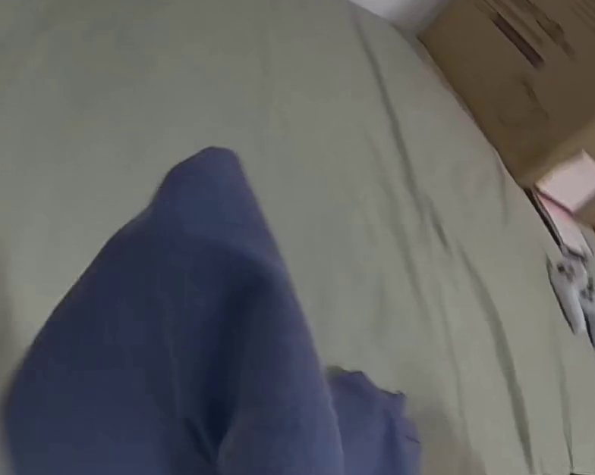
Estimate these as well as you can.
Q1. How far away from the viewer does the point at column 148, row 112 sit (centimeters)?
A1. about 40.4 centimeters

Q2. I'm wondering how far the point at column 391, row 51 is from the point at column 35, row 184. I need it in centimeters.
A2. about 85.3 centimeters

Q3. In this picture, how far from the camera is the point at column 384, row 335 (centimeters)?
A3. about 37.4 centimeters

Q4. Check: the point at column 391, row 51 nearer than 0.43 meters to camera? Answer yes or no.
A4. no

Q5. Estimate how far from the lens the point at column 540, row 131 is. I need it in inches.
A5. about 32.5 inches

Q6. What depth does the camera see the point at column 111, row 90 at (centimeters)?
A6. about 39.9 centimeters

